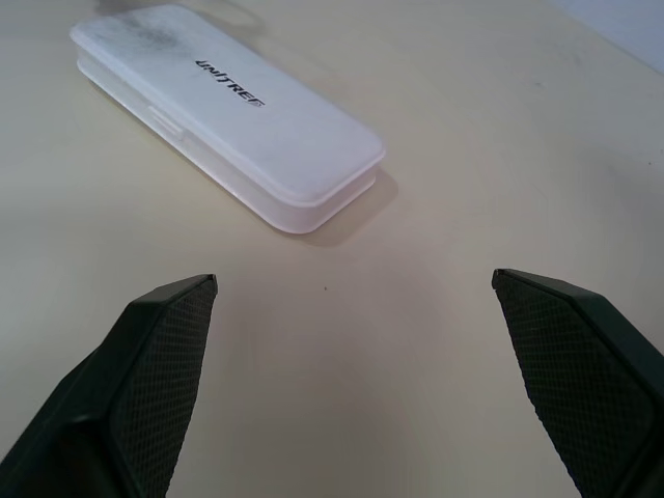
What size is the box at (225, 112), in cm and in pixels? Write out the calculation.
Real size ≈ 17.6 cm
Endpoints: (89, 19), (353, 200)
Apparent size = √((353 - 89)² + (200 - 19)²) = 320 px
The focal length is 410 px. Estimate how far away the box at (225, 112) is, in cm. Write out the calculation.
Depth = focal length × real size / apparent size = 410 × 17.6 / 320 = 22.6 cm
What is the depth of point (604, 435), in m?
0.064
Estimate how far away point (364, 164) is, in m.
0.206
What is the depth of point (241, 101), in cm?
21.3
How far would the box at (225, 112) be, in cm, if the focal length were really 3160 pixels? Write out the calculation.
Depth = focal length × real size / apparent size = 3160 × 17.6 / 320 = 173.8 cm
